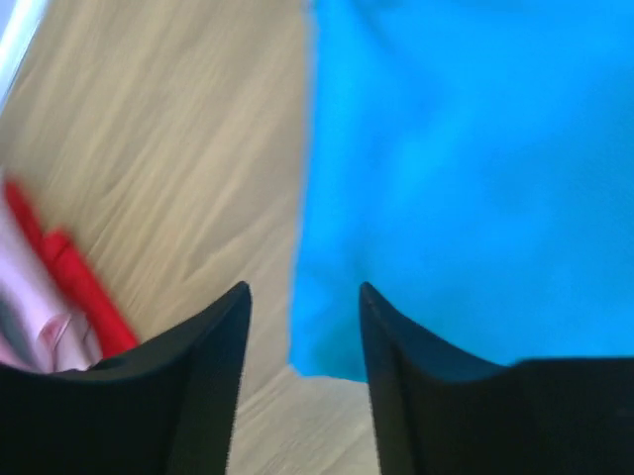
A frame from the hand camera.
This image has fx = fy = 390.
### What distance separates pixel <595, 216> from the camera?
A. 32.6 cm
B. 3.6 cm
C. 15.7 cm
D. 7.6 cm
C. 15.7 cm

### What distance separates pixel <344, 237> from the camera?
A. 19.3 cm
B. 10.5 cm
A. 19.3 cm

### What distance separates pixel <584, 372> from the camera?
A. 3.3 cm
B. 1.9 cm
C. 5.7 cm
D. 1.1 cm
A. 3.3 cm

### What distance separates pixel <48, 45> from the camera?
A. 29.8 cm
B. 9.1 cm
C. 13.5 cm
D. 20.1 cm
A. 29.8 cm

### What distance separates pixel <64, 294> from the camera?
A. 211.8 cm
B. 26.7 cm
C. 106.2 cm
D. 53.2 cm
B. 26.7 cm

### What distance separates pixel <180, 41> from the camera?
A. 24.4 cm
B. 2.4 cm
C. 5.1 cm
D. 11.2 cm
A. 24.4 cm

